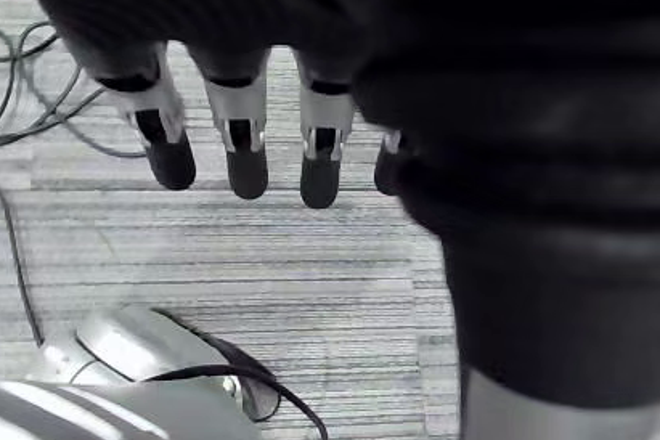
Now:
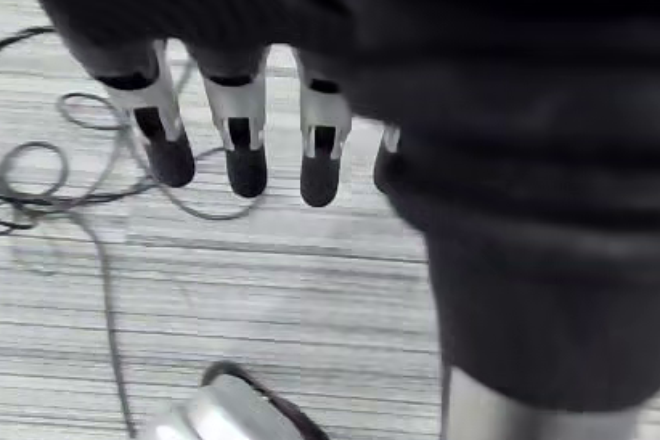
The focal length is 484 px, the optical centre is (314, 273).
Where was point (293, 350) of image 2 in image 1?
[227, 291]
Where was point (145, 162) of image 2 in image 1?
[45, 97]
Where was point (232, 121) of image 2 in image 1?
on the gripper
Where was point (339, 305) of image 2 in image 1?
[273, 241]
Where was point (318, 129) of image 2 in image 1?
on the gripper
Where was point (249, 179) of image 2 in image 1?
on the gripper
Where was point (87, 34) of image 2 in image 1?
on the gripper
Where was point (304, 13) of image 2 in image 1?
on the gripper
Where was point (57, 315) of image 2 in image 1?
out of view
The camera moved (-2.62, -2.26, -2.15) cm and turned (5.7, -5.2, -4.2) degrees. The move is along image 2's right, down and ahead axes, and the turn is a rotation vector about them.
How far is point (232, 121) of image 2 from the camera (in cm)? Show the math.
Match in image 1: it moves with the camera, so can't triangulate
Depth: about 16.9 cm
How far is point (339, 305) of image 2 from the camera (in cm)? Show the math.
Match in image 1: (273, 241)
Lens distortion: small
Without the rotation = (273, 241) rotated by (-5.7, 5.2, 4.2) degrees = (318, 288)
Disparity in x = 318 - 339 = -21 px
Pixels from centre = 318 - 314 = 4 px
Depth = (focal length * move right - pixels from centre * move ahead) / disparity = (484 * (-2.62) - 4 * (-2.15)) / (-21) = (-1268.08 - (-8.6)) / (-21) = -1259.48 / (-21) = 60.0 cm
